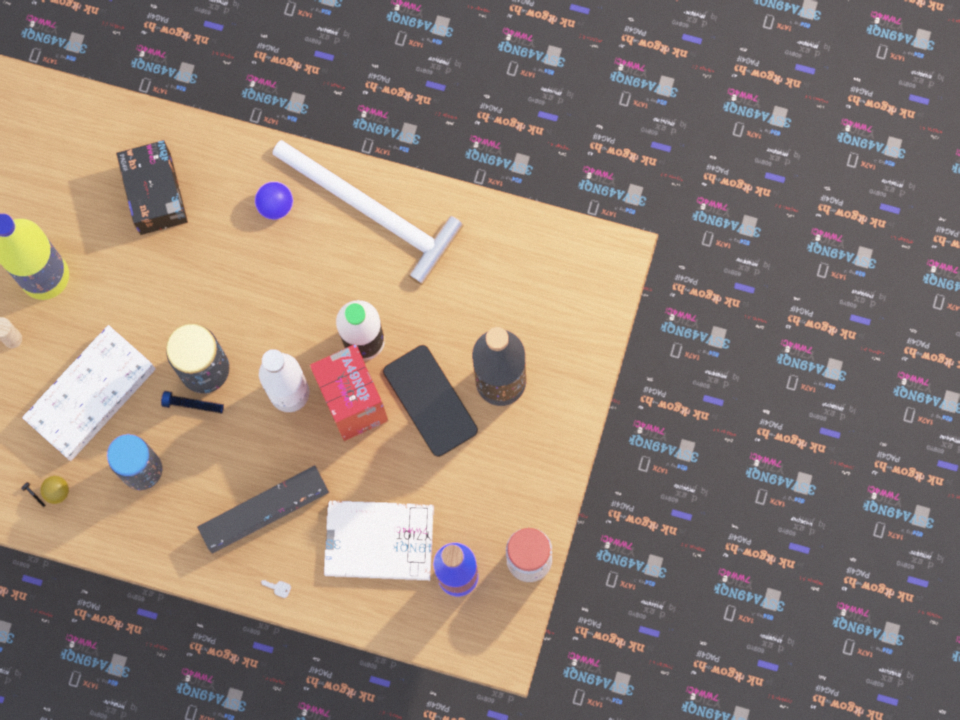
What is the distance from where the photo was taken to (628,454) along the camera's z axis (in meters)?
4.388

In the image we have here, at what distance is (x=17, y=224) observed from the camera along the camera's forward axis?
3627 mm

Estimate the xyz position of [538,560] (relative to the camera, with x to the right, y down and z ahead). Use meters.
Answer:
(0.083, 0.285, 3.616)

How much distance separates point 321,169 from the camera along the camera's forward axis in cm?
384.8

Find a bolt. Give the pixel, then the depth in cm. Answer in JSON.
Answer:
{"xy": [190, 403], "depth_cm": 378.3}

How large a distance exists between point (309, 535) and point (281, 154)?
581mm

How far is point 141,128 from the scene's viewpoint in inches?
153.28

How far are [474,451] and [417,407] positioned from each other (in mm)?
107

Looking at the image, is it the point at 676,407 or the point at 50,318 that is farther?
the point at 676,407

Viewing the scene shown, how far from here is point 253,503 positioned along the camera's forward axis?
3722 mm

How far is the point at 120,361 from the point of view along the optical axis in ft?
12.401

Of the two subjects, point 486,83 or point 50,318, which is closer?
point 50,318

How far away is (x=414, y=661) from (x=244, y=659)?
694 millimetres

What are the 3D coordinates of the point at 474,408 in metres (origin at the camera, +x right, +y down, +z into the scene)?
(-0.008, 0.072, 3.789)

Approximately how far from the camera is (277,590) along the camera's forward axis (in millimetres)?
3737

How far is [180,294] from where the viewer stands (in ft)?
12.590

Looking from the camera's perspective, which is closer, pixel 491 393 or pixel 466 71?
pixel 491 393

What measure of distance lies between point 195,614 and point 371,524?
72.2 centimetres
